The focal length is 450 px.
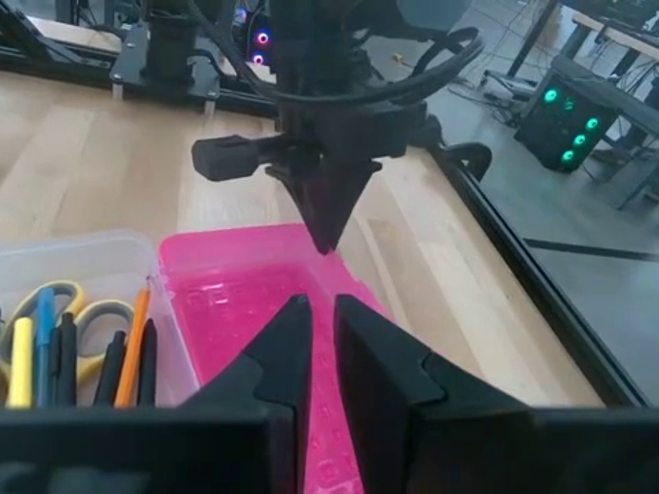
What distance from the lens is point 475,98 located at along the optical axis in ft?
13.141

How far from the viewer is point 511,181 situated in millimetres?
2888

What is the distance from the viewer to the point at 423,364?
7.3cm

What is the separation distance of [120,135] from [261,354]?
44.4 centimetres

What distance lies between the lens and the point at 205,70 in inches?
21.66

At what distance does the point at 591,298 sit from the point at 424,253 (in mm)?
2032

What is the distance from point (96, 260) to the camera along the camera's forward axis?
281 mm

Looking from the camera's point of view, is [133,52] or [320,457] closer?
[320,457]

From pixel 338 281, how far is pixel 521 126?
11.667 ft

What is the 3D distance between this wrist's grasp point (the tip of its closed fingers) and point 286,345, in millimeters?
33

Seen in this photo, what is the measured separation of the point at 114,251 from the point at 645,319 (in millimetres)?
2467

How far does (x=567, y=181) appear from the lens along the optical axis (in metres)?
3.162

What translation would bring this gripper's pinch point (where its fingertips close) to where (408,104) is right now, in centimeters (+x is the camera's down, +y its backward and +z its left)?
(-10.3, -16.2, -4.7)

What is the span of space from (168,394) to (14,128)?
325 mm

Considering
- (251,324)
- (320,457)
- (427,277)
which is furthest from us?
(427,277)

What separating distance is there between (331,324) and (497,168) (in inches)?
115.03

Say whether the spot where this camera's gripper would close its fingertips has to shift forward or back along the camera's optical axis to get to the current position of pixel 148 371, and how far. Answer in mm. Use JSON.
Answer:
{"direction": "forward", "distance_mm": 137}

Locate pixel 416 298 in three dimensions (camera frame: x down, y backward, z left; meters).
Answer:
(0.044, -0.397, -0.074)

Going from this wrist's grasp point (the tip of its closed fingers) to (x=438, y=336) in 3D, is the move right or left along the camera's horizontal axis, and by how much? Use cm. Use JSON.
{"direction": "right", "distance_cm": 8.7}

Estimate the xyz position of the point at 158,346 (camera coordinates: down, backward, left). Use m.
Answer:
(0.061, -0.263, 0.104)

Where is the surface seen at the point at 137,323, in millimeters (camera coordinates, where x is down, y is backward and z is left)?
(46, -262, 117)

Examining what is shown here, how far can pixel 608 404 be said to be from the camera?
36.8 centimetres

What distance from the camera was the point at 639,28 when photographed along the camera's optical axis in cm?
326.0

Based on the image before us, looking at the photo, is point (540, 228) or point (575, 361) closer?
point (575, 361)

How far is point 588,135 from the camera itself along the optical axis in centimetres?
310.2

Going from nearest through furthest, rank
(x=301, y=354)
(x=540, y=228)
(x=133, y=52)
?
1. (x=301, y=354)
2. (x=133, y=52)
3. (x=540, y=228)

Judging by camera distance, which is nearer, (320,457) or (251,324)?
(320,457)
